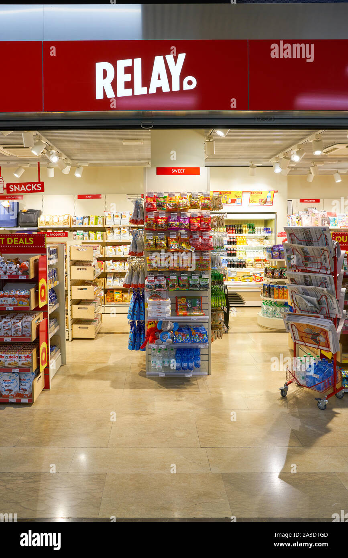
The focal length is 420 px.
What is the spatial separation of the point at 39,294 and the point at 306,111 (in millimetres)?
3422

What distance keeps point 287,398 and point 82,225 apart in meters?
7.35

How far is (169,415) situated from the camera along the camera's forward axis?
14.3 feet

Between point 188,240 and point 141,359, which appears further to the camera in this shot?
point 141,359

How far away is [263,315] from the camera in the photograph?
342 inches

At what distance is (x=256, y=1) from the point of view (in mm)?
3586

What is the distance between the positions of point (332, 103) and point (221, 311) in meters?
3.30

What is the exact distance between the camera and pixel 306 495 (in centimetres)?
296

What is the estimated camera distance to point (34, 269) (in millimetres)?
4965

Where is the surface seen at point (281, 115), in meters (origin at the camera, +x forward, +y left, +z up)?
(3.14, -0.80, 1.21)

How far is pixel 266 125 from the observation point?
10.5 ft

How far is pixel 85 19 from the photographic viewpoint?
310 cm

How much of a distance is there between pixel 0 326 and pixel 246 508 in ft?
10.7

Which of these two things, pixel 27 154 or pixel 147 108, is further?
pixel 27 154

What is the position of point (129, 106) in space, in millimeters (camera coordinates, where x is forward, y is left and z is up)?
(3041, 316, 1231)

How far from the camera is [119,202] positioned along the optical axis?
1098 centimetres

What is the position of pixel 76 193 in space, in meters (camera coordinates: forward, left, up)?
(11.11, 2.54, 2.24)

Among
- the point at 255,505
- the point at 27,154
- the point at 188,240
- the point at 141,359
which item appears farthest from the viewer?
the point at 27,154

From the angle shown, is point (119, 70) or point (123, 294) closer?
point (119, 70)

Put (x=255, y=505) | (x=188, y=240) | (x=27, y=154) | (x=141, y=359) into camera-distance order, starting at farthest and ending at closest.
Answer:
(x=27, y=154), (x=141, y=359), (x=188, y=240), (x=255, y=505)

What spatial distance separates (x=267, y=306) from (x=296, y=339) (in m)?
3.88

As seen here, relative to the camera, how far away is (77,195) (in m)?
11.0

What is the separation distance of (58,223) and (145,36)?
781cm
